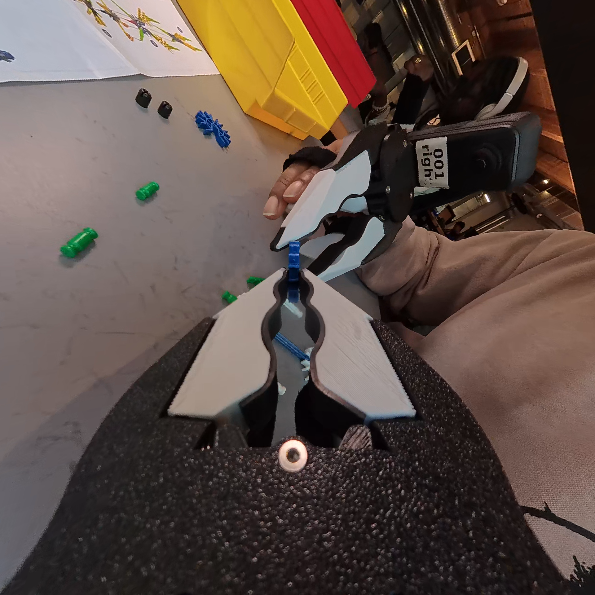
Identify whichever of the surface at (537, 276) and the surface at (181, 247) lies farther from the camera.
the surface at (537, 276)
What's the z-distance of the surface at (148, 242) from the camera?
15.3 cm
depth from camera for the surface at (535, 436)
20.8 cm
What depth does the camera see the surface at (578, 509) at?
17.3 cm
